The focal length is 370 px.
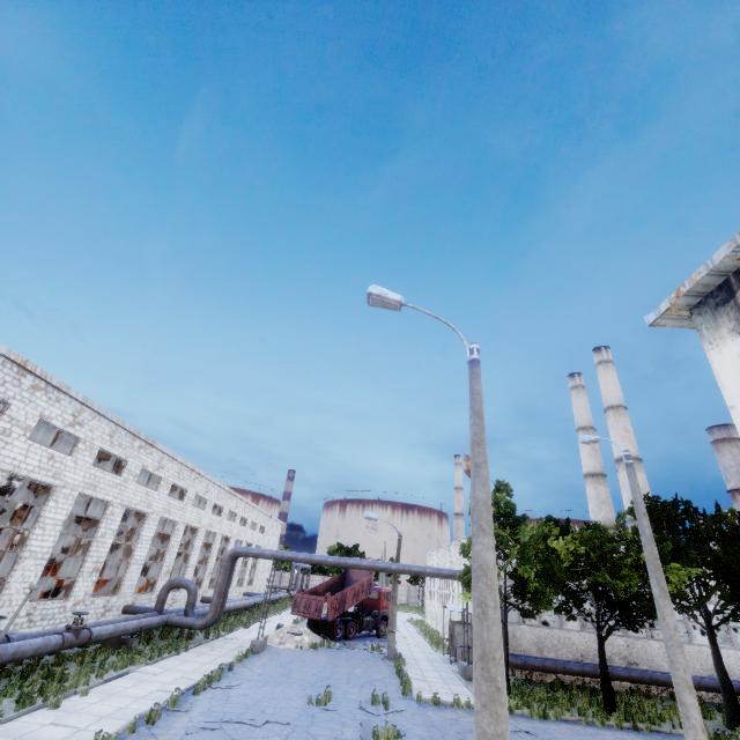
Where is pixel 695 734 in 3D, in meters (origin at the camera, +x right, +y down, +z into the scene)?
(7.90, 8.85, 8.98)

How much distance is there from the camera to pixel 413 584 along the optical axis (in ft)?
253

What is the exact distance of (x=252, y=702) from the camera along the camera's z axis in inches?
539

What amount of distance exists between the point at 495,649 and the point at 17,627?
23.3 meters

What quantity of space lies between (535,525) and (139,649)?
21.2m

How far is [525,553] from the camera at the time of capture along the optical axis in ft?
66.9

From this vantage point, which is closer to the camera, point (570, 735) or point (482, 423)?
point (482, 423)

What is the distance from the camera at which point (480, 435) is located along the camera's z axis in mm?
6852

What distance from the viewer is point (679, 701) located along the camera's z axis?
9422mm

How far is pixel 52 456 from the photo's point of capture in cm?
1839

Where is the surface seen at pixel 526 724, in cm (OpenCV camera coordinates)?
(618, 1398, 1459)

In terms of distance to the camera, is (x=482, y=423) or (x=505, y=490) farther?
(x=505, y=490)

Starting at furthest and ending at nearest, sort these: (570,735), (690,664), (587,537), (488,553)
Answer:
1. (690,664)
2. (587,537)
3. (570,735)
4. (488,553)

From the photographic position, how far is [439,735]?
493 inches

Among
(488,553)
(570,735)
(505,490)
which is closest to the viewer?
(488,553)

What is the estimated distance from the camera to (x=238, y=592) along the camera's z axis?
1826 inches

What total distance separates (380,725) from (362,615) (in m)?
20.0

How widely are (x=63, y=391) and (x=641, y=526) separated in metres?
25.0

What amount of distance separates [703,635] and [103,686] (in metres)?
38.8

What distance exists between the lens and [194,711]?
12.3m

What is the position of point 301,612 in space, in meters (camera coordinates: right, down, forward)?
(-5.12, 18.01, 27.52)

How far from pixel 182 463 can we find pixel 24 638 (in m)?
16.4

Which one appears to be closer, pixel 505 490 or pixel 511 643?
pixel 505 490
